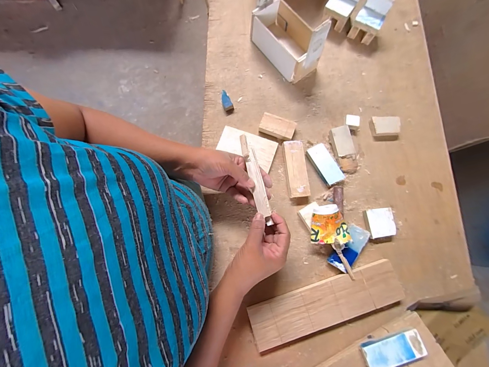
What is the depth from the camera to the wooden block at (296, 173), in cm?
45.2
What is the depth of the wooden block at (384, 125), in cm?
47.2
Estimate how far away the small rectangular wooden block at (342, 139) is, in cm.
46.3
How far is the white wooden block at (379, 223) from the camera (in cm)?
42.9
